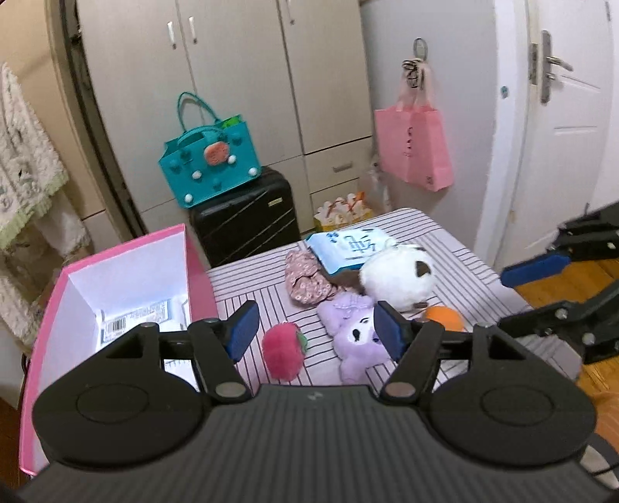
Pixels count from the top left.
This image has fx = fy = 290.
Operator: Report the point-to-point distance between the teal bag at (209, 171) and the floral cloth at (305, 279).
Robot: 0.655 m.
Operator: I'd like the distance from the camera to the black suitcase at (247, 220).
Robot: 0.942 m.
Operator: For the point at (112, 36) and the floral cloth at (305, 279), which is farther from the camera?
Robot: The point at (112, 36).
